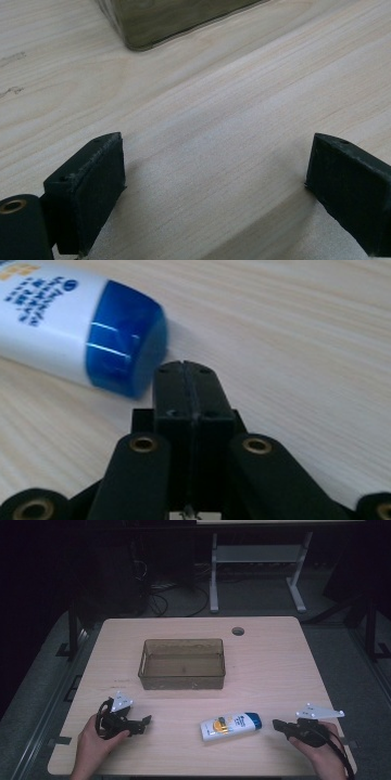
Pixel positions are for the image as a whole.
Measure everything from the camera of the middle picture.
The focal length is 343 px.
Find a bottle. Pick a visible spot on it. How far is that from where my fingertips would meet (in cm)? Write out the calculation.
Where the fingertips would meet: pixel (173, 383), depth ≈ 11.2 cm
Bottle: pixel (19, 312), depth ≈ 15.6 cm
Ahead = object depth - fingertip depth = 15.6 - 11.2 = 4.4 cm
Right of the fingertips ≈ -6.7 cm
Down from the fingertips ≈ -3.0 cm
Straight-line distance = √(ahead² + right² + down²) = √(4.4² + (-6.7)² + (-3.0)²) = 8.6 cm
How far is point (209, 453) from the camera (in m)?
0.075
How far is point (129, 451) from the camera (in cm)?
6.7
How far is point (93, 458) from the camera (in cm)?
14.7
